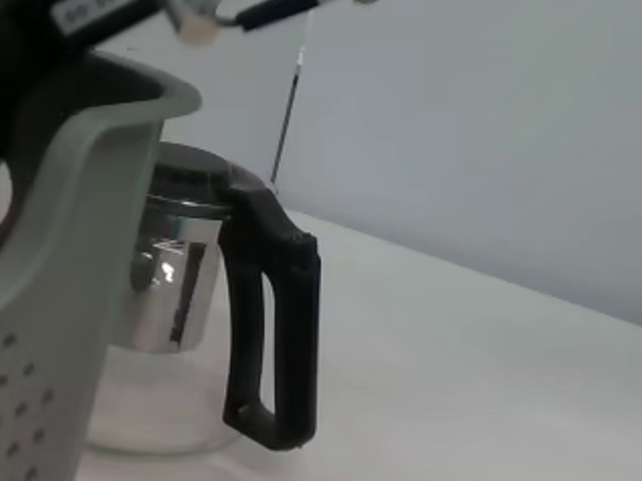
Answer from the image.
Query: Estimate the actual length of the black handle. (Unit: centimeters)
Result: 10.8 cm
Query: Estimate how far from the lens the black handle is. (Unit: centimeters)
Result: 50.8 cm
